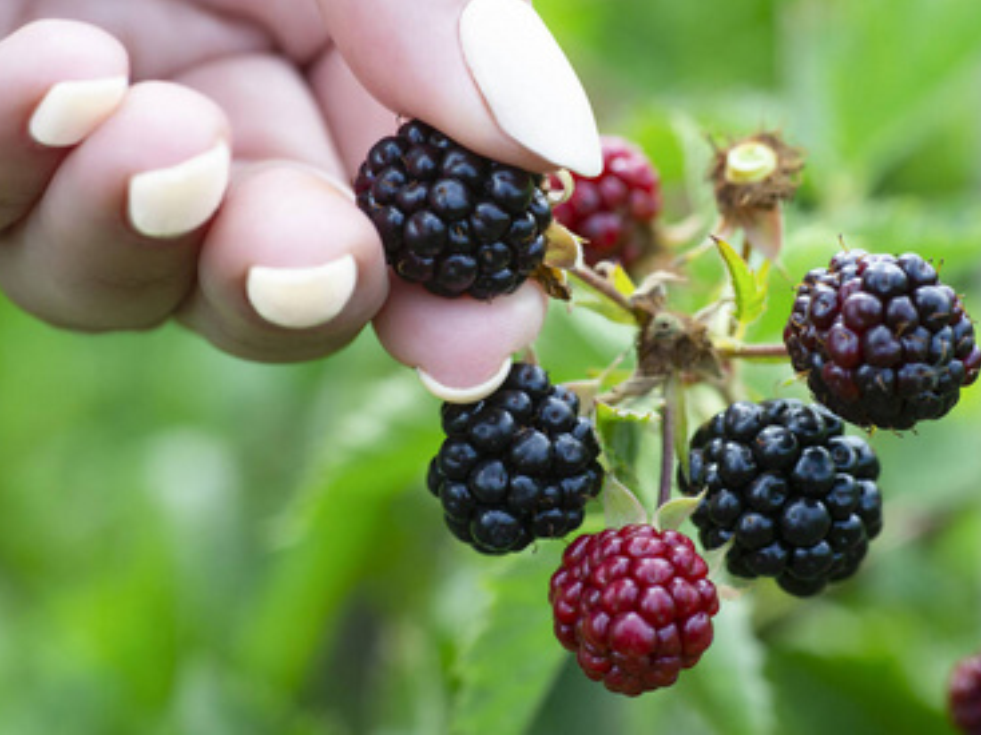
the ripe black blackberry at (784, 493), width
In centimeters, please. Use a full sentence.
=> In reality, the ripe black blackberry at (784, 493) is 1.9 cm wide.
will need to grip the dark purple berry at (883, 340), how wide is it
In centimeters, please. Use a full sentence.
=> A grasp on the dark purple berry at (883, 340) requires a jaw opening of about 1.9 cm.
How wide does the red berry at (634, 608) measure in centimeters? Tell me briefly.
=> The red berry at (634, 608) is roughly 1.6 cm across.
How far is the ripe black blackberry at (784, 493) from me, looking through this camera in centimeters? Use a full sentence.
=> The photo places the ripe black blackberry at (784, 493) at a depth of 22.5 cm.
